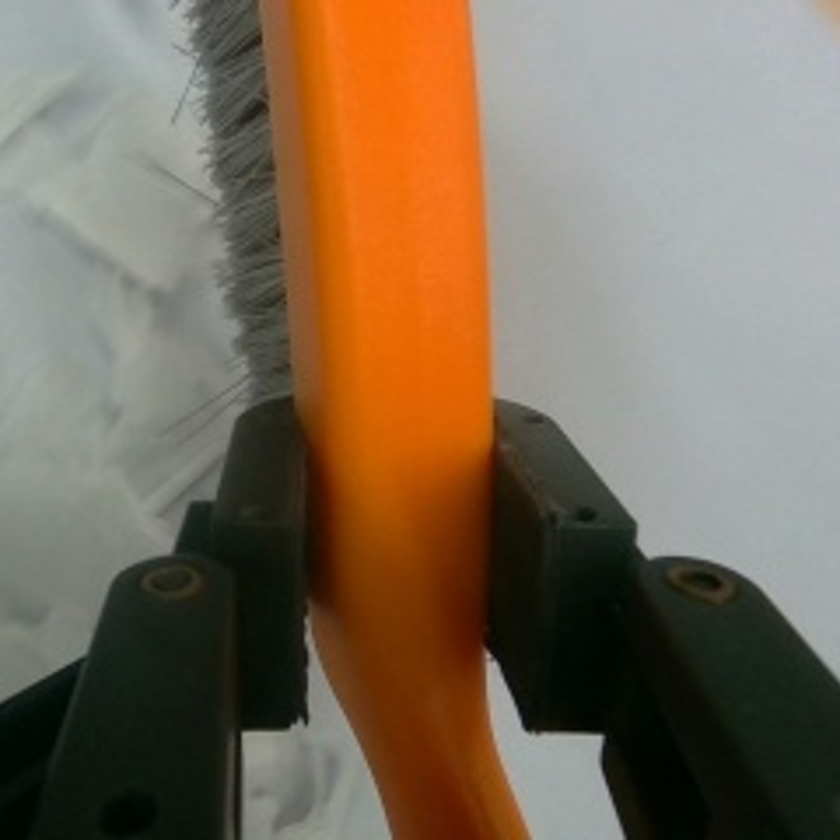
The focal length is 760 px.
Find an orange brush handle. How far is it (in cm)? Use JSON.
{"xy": [369, 78], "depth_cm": 8.1}
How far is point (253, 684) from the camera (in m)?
0.077
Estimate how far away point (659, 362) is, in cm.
21.4
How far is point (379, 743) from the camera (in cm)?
9.6
